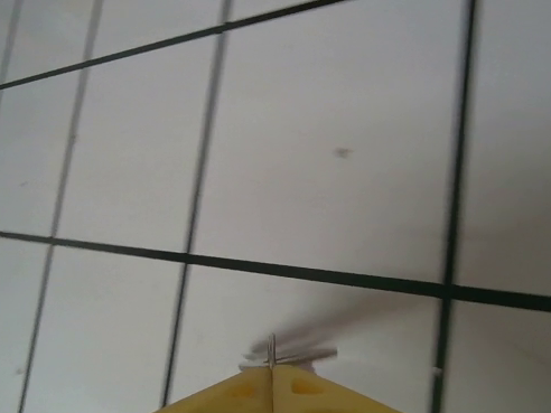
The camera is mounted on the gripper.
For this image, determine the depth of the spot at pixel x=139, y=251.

Approximately 19.3 centimeters

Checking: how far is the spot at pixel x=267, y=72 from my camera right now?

Approximately 17.5 centimeters

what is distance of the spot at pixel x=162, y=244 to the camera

Approximately 18.6 centimeters

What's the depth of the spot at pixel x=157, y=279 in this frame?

Approximately 18.3 centimeters

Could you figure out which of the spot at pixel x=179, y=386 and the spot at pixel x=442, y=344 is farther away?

The spot at pixel x=179, y=386

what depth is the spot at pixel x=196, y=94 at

Approximately 19.4 centimeters

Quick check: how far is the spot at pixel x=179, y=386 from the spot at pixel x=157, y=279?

Approximately 4.5 centimeters

